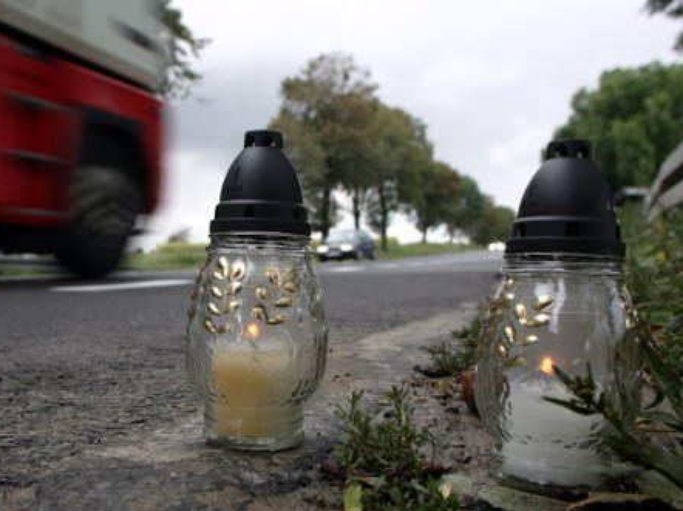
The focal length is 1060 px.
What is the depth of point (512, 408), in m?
0.650
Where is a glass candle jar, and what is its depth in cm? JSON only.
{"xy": [558, 328], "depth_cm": 64.0}
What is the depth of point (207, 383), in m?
0.701
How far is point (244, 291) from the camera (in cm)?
69.7
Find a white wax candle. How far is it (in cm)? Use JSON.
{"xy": [549, 439], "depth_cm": 63.6}
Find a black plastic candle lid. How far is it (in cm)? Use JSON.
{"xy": [567, 206], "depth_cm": 62.3}
